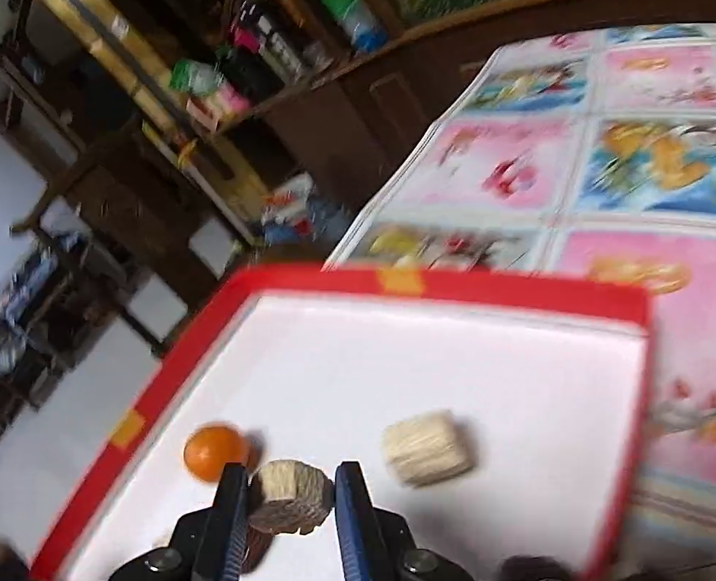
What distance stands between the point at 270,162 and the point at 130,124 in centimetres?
109.9

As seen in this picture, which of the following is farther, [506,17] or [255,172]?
[255,172]

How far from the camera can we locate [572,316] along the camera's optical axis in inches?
6.87

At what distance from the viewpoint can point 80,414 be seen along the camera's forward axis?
230.7 cm

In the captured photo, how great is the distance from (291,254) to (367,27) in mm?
791

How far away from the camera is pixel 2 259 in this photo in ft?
11.85

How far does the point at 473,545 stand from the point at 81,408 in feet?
9.68

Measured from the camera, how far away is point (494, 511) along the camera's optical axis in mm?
136

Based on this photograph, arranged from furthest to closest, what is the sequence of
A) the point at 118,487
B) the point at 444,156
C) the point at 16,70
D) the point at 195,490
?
the point at 16,70, the point at 444,156, the point at 118,487, the point at 195,490

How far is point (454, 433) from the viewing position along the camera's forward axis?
0.480ft

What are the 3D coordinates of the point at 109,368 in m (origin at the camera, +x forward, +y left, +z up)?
(2.571, 1.622, -0.477)

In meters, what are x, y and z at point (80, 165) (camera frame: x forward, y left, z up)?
(0.906, 0.648, 0.334)

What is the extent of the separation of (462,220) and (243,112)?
157.5cm

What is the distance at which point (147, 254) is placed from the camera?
3.322ft

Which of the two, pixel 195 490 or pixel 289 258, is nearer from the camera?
pixel 195 490

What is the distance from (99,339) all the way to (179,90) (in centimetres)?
234.8

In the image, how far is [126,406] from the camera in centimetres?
205.4

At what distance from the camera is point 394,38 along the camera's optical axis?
1.23 meters

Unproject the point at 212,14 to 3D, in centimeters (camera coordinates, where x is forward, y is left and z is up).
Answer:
(175.5, 61.3, 135.2)

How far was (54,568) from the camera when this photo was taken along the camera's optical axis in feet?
0.62

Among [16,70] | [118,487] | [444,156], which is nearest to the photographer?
[118,487]

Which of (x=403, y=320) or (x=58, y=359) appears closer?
(x=403, y=320)

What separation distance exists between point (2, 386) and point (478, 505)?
14.368ft
